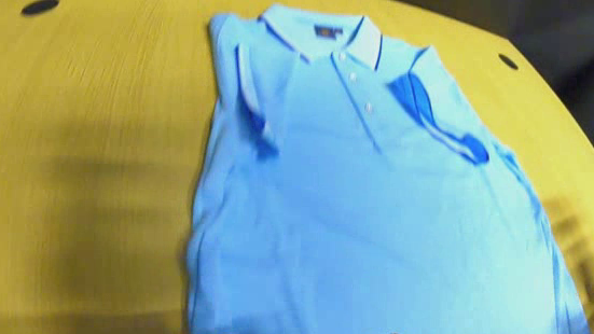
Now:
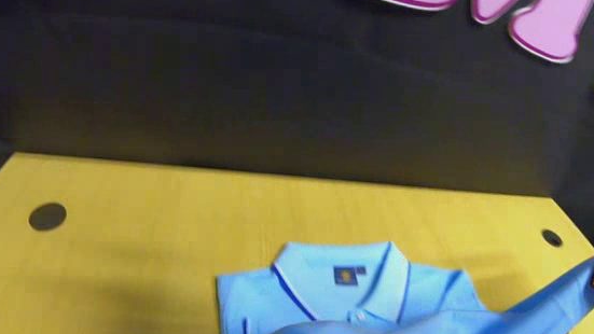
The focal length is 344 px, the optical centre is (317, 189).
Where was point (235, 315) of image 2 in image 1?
[228, 42]
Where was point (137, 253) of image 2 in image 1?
[134, 18]
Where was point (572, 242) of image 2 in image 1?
[527, 71]
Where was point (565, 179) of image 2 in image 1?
[522, 21]
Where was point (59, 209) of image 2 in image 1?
[51, 0]
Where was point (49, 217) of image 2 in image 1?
[41, 6]
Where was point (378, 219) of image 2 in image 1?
[350, 12]
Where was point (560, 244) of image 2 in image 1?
[515, 67]
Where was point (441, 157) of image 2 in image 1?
out of view
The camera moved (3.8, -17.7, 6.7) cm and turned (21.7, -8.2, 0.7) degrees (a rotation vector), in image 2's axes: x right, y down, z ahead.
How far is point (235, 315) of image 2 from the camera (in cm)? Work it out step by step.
In image 1: (228, 42)
Lens distortion: too large to triangulate
Depth by eye ≈ 32.1 cm
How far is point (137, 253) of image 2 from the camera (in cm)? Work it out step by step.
In image 1: (134, 18)
Lens distortion: too large to triangulate
Depth by eye ≈ 35.9 cm
